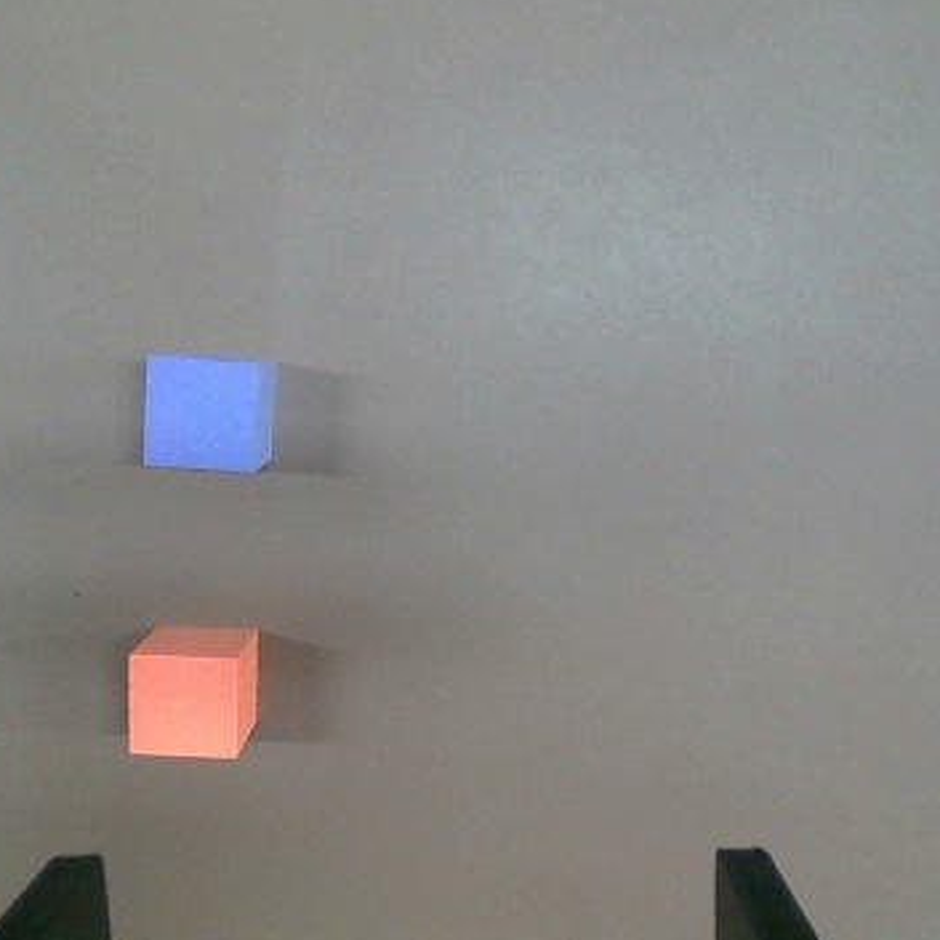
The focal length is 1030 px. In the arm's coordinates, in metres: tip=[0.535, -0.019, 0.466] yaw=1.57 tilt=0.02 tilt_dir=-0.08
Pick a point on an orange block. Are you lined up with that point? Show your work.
Orange block: pixel (193, 675)
Going straight down, the gripper lands at: (457, 484)
Gap right in the picture: about -0.150 m
Gap up in the picture: about -0.100 m
Picture right, in the arm's axes = (cos(yaw), sin(yaw)) = (cos(1.57), sin(1.57)) = (0.001, 1.000)
Picture up, in the arm's axes = (-sin(yaw), cos(yaw)) = (-1.000, 0.001)
Move = gap right * picture right + gap up * picture up = -0.150 * (0.001, 1.000) + (-0.100) * (-1.000, 0.001) = (0.100, -0.150) m
New position = tip + move = (0.535, -0.019) + (0.100, -0.150) = (0.635, -0.169) m
Distance to move = sqrt(0.100^2 + (-0.150)^2) = 0.180 m
Lined up (within 0.02 m)? 0.180 >= 0.02, so no
